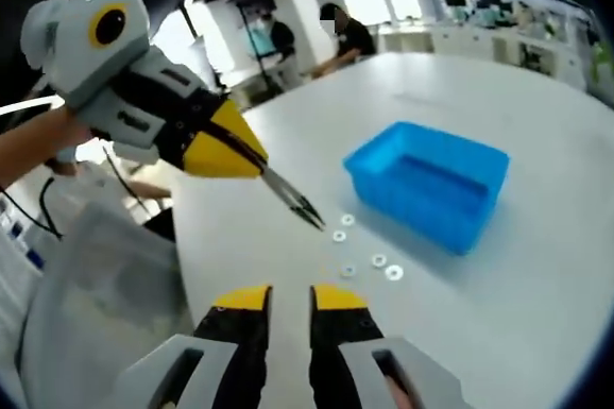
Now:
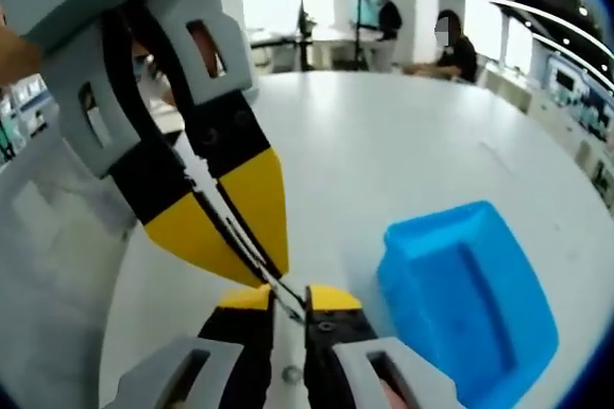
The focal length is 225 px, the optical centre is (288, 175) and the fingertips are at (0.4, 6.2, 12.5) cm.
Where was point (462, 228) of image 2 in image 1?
[394, 144]
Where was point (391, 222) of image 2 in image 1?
[342, 158]
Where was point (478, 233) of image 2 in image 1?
[406, 141]
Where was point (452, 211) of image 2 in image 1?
[378, 136]
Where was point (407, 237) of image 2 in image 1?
[360, 162]
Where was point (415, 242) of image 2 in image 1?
[369, 163]
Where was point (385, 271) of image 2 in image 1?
[359, 187]
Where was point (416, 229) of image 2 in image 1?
[363, 156]
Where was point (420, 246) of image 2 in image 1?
[374, 165]
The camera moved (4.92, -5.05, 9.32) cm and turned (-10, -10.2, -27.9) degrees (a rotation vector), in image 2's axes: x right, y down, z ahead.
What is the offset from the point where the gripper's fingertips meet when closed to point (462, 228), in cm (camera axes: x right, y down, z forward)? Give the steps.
In image 1: (394, 144)
Lens distortion: too large to triangulate
Estimated depth: about 15.8 cm
Right of the camera: about 16.0 cm
Down from the camera: about 4.9 cm
Offset = (right, down, depth) - fingertips = (16.0, 4.9, 15.8) - (0.4, 6.2, 12.5) = (15.6, -1.3, 3.3) cm
Between the fingers? no
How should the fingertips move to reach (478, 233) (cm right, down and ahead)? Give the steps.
In image 1: (406, 141)
Lens distortion: too large to triangulate
Estimated depth: about 14.5 cm
Right of the camera: about 17.2 cm
Down from the camera: about 5.2 cm
Offset = (right, down, depth) - fingertips = (17.2, 5.2, 14.5) - (0.4, 6.2, 12.5) = (16.8, -1.0, 2.0) cm
Between the fingers? no
